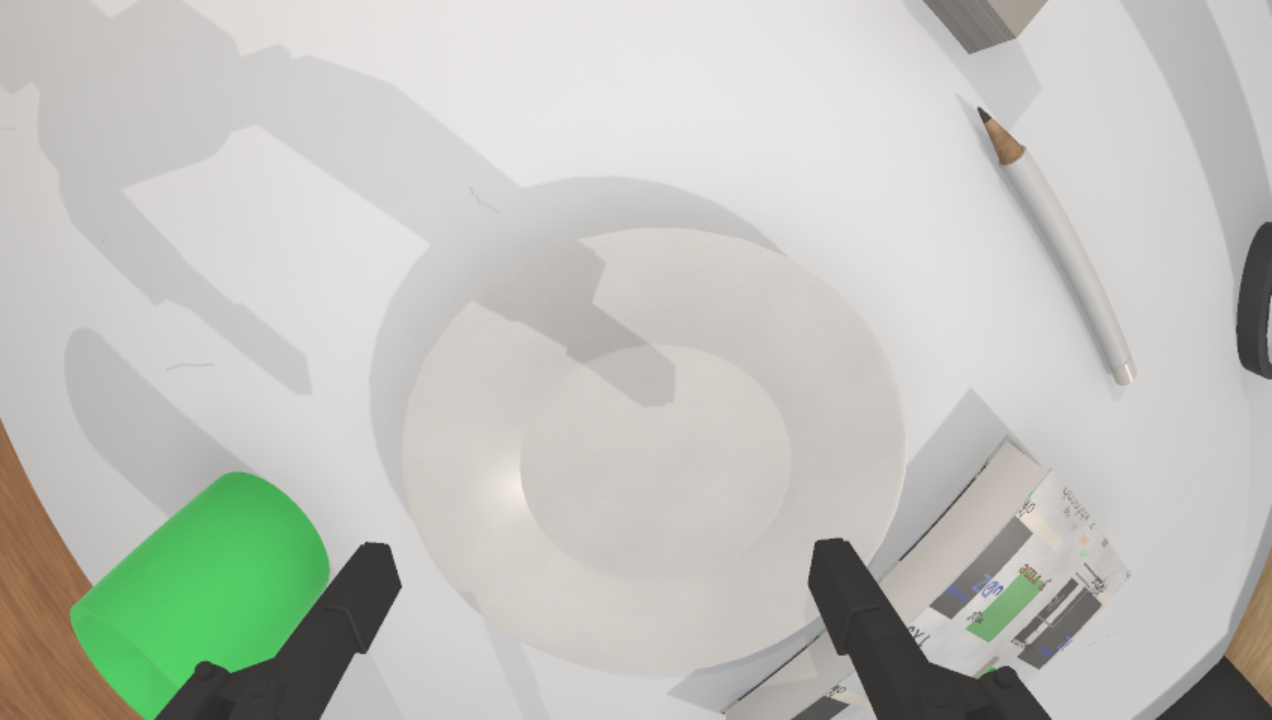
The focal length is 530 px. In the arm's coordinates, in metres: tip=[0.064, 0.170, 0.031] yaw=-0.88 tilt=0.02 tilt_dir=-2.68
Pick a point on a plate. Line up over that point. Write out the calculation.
Plate: at (651, 447)
Spot straight below the gripper: (606, 480)
Offset right in the image: about 0.015 m
Offset up in the image: about 0.011 m
Image right, in the arm's axes = (cos(yaw), sin(yaw)) = (cos(-0.88), sin(-0.88)) = (0.637, -0.771)
Image up, in the arm's axes = (-sin(yaw), cos(yaw)) = (0.771, 0.637)
Move = offset right * image right + offset up * image up = 0.015 * (0.637, -0.771) + 0.011 * (0.771, 0.637) = (0.018, -0.005) m
New position = tip + move = (0.064, 0.170) + (0.018, -0.005) = (0.082, 0.165) m
Length of the move = sqrt(0.018^2 + (-0.005)^2) = 0.019 m
Lined up before moving (within 0.02 m)? 0.019 < 0.02, so yes
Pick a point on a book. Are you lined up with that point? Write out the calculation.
Book: at (969, 593)
Spot straight below the gripper: (606, 480)
Offset right in the image: about 0.129 m
Offset up in the image: about -0.043 m
Image right, in the arm's axes = (cos(yaw), sin(yaw)) = (cos(-0.88), sin(-0.88)) = (0.637, -0.771)
Image up, in the arm's axes = (-sin(yaw), cos(yaw)) = (0.771, 0.637)
Move = offset right * image right + offset up * image up = 0.129 * (0.637, -0.771) + (-0.043) * (0.771, 0.637) = (0.049, -0.127) m
New position = tip + move = (0.064, 0.170) + (0.049, -0.127) = (0.113, 0.043) m
Length of the move = sqrt(0.049^2 + (-0.127)^2) = 0.136 m
Lined up (within 0.02 m)? 0.136 >= 0.02, so no
